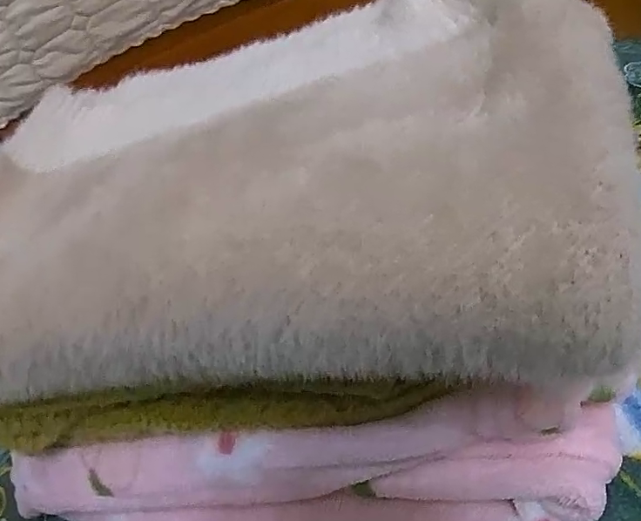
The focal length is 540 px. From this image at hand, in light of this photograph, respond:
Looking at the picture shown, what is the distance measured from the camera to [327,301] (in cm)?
11.8

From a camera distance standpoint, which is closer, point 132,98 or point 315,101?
point 315,101

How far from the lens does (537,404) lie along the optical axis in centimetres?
15.9

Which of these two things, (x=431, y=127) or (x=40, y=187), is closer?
(x=431, y=127)

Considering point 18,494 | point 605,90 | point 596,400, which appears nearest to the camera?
point 605,90

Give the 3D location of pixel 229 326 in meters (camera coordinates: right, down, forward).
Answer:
(-0.022, 0.015, 0.126)

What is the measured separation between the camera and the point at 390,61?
8.03 inches

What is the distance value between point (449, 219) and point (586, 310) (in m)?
0.036

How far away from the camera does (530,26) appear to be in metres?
0.159

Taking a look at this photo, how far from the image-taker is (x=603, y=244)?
0.103 metres

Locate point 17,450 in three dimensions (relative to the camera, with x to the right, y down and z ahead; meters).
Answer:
(-0.154, 0.080, 0.223)

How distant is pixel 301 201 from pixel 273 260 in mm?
19

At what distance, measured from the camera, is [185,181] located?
6.61 inches

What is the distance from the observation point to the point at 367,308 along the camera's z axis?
115 mm

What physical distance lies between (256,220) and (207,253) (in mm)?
15

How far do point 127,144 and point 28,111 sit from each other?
358 millimetres

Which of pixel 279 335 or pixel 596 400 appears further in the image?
pixel 596 400

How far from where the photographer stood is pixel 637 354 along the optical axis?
4.04 inches

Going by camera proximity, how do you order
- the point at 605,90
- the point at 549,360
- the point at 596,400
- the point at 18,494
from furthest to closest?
the point at 18,494
the point at 596,400
the point at 605,90
the point at 549,360

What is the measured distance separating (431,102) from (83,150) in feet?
0.615

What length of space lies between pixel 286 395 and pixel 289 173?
0.252 ft

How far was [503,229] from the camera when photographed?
11.1 cm

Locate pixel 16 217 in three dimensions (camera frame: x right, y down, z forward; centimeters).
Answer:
(-14.8, -3.1, 23.3)
